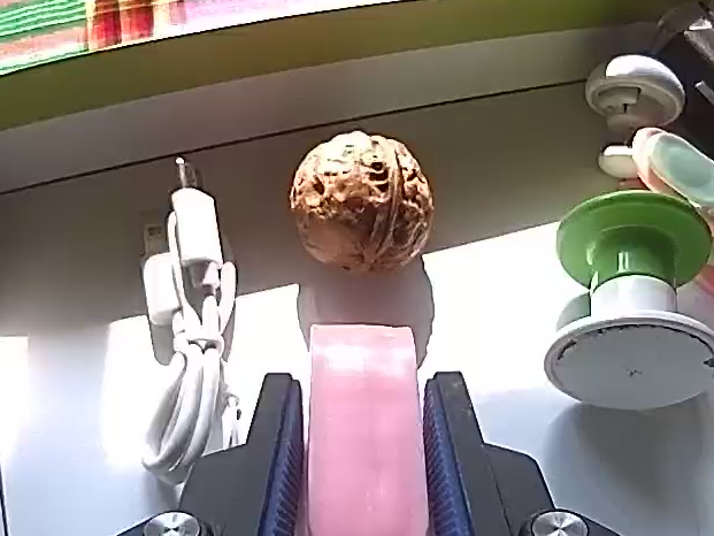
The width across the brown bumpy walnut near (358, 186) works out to 0.028 meters.
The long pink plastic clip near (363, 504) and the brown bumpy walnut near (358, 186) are 0.061 meters apart.
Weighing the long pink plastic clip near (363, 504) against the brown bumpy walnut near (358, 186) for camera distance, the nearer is the long pink plastic clip.
